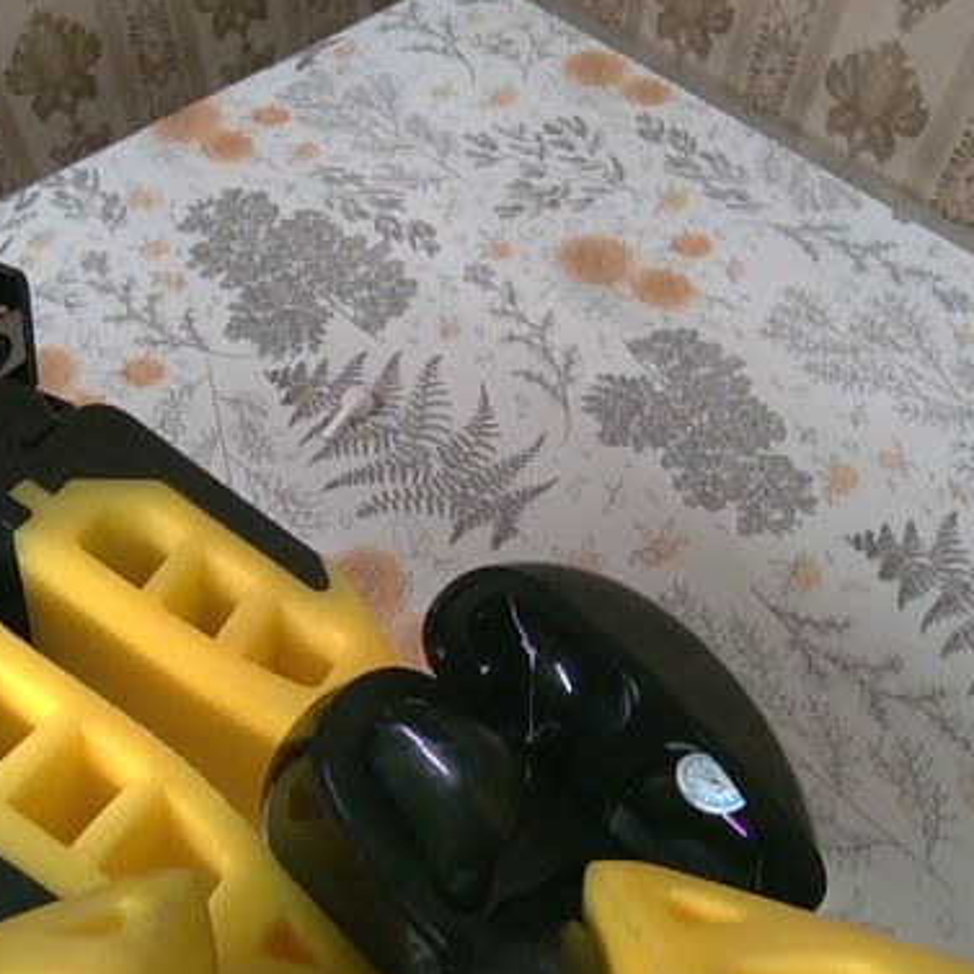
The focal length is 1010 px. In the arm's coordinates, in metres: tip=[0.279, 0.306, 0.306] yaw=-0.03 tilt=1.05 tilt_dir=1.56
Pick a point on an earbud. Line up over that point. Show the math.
Earbud: pixel (440, 802)
Where the gripper would land: (394, 913)
Gap right in the picture: about 0.004 m
Gap up in the picture: about 0.008 m
Picture right, in the arm's axes = (cos(yaw), sin(yaw)) = (cos(-0.03), sin(-0.03)) = (1.000, -0.030)
Picture up, in the arm's axes = (-sin(yaw), cos(yaw)) = (0.030, 1.000)
Move = gap right * picture right + gap up * picture up = 0.004 * (1.000, -0.030) + 0.008 * (0.030, 1.000) = (0.004, 0.008) m
Target = tip + move = (0.279, 0.306) + (0.004, 0.008) = (0.283, 0.314) m
Distance to move = sqrt(0.004^2 + 0.008^2) = 0.009 m
Lined up before the move (within 0.02 m)? 0.009 < 0.02, so yes
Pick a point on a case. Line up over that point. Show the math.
Case: pixel (582, 944)
Where the gripper would land: (394, 913)
Gap right in the picture: about 0.016 m
Gap up in the picture: about -0.004 m
Picture right, in the arm's axes = (cos(yaw), sin(yaw)) = (cos(-0.03), sin(-0.03)) = (1.000, -0.030)
Picture up, in the arm's axes = (-sin(yaw), cos(yaw)) = (0.030, 1.000)
Move = gap right * picture right + gap up * picture up = 0.016 * (1.000, -0.030) + (-0.004) * (0.030, 1.000) = (0.016, -0.004) m
Target = tip + move = (0.279, 0.306) + (0.016, -0.004) = (0.295, 0.302) m
Distance to move = sqrt(0.016^2 + (-0.004)^2) = 0.016 m
Lined up before the move (within 0.02 m)? 0.016 < 0.02, so yes
